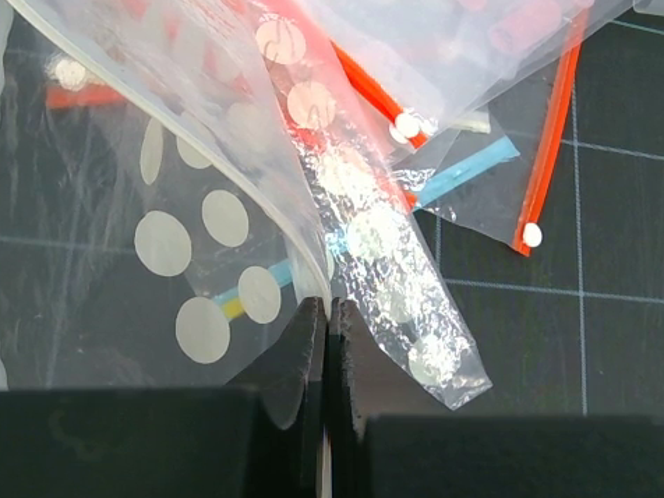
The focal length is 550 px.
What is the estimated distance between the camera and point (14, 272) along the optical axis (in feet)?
0.925

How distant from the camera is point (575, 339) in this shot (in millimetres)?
353

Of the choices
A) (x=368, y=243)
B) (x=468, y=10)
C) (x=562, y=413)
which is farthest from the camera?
(x=468, y=10)

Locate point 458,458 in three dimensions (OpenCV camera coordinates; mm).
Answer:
(8, 13, 34)

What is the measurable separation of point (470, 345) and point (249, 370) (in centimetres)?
25.5

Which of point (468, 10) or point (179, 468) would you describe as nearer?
point (179, 468)

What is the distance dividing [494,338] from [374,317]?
0.083 meters

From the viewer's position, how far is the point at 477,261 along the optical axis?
0.348 m

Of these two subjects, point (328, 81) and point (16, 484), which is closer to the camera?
point (16, 484)

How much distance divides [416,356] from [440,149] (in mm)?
128

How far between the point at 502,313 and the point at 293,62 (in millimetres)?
202

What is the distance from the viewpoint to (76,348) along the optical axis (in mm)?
281

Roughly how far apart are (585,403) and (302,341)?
298 millimetres

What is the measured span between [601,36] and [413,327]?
275 mm

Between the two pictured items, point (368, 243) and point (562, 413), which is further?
point (562, 413)

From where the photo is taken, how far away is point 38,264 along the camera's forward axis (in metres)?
0.285

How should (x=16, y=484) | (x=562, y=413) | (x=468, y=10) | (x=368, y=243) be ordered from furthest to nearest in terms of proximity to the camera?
(x=468, y=10), (x=562, y=413), (x=368, y=243), (x=16, y=484)

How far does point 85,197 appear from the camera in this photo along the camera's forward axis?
0.958 ft

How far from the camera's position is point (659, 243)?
383 mm

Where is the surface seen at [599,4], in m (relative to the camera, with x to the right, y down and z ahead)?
(0.195, -0.178, 0.393)

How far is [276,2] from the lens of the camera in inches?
13.06

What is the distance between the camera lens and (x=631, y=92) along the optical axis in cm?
40.5

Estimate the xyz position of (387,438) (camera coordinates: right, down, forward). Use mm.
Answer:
(4, 14, 40)
